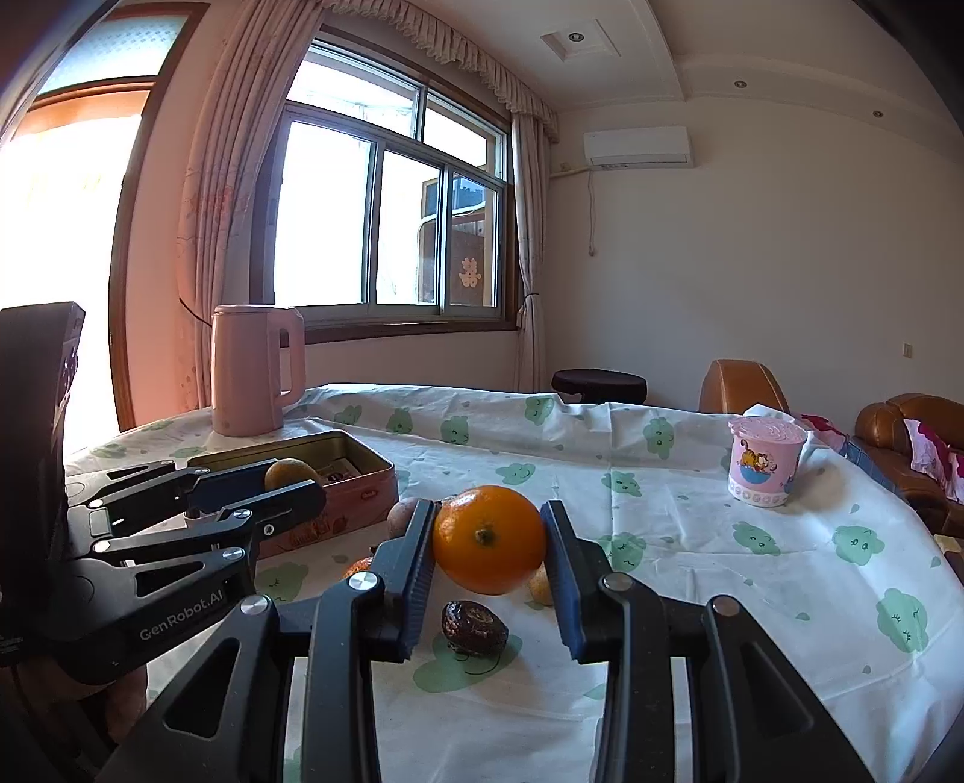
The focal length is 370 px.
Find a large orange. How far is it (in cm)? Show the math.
Location: (487, 533)
Edge pixels: (432, 540), (544, 540)
Size in pixels = 544 − 432 = 112 px
Physical size ≈ 3.1 cm
Depth = focal length × physical size ÷ size in pixels = 370 × 3.1 ÷ 112 = 10.2 cm
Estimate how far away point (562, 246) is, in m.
2.554
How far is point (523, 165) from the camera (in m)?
2.113
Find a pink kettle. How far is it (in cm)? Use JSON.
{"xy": [246, 362], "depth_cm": 50.6}
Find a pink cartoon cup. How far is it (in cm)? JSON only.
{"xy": [768, 447], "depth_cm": 31.1}
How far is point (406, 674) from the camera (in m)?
0.162
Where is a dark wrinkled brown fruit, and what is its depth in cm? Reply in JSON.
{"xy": [473, 629], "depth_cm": 17.3}
